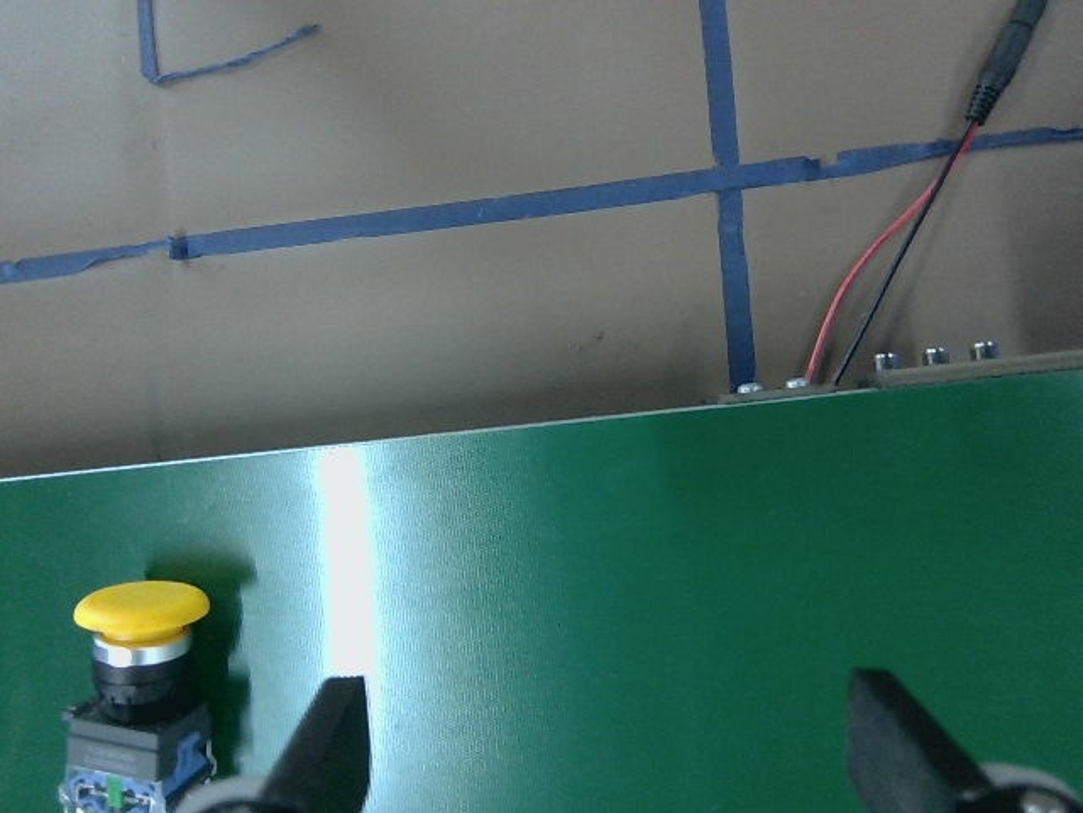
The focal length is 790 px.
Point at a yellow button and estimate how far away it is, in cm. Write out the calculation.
Pixel: (137, 613)
Opposite edges: (73, 613), (205, 613)
Apparent size = 205 - 73 = 132 px
True size ≈ 4.1 cm
Depth = focal length * true size / apparent size = 790 * 4.1 / 132 = 24.5 cm
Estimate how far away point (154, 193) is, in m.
0.348
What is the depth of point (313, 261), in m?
0.336
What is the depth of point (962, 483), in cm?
22.9
